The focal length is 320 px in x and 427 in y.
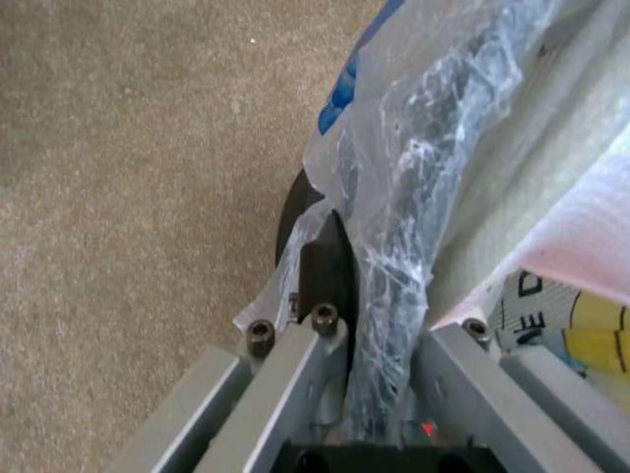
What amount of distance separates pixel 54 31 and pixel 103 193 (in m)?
0.185

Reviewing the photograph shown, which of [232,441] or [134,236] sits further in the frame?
[134,236]

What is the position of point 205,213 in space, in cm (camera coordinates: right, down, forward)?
(-12.1, -2.1, 35.6)

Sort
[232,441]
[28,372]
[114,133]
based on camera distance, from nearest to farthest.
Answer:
[232,441], [28,372], [114,133]

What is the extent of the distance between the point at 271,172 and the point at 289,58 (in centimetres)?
13.9

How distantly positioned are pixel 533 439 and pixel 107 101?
17.63 inches

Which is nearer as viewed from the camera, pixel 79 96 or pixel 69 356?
pixel 69 356

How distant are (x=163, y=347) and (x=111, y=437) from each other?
7.0 centimetres

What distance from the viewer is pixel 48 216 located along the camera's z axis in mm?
326

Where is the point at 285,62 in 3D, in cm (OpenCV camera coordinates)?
(-4.0, -18.0, 43.6)

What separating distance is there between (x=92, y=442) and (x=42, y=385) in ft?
0.197

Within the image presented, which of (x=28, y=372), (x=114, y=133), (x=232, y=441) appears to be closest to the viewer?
(x=232, y=441)

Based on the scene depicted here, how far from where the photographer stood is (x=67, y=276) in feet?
1.030

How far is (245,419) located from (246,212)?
1.010 feet

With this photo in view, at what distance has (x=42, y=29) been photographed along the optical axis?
38.7cm

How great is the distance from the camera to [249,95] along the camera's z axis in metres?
0.409

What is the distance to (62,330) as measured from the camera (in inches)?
11.84

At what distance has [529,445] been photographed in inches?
2.39

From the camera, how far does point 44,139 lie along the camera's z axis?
0.348 meters

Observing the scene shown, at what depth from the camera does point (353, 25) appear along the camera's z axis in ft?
1.589

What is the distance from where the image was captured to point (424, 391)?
94 millimetres

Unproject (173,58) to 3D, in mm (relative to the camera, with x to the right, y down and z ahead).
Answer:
(-179, -172, 406)

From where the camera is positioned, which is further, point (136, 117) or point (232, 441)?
point (136, 117)
